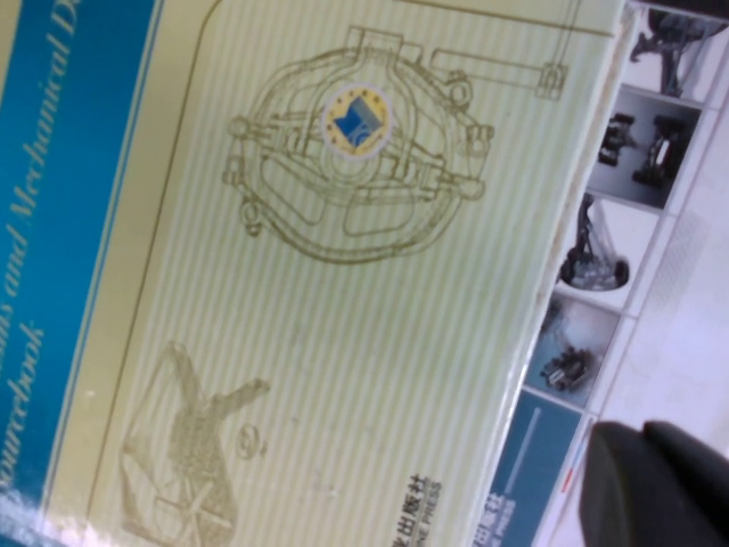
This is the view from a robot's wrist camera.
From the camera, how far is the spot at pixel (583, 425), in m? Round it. Close to 0.17 metres.
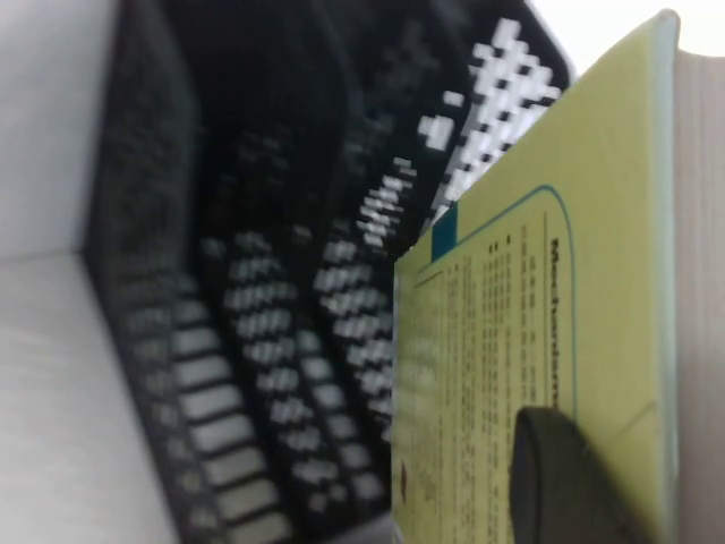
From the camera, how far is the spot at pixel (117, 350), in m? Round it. Close to 0.52 metres.
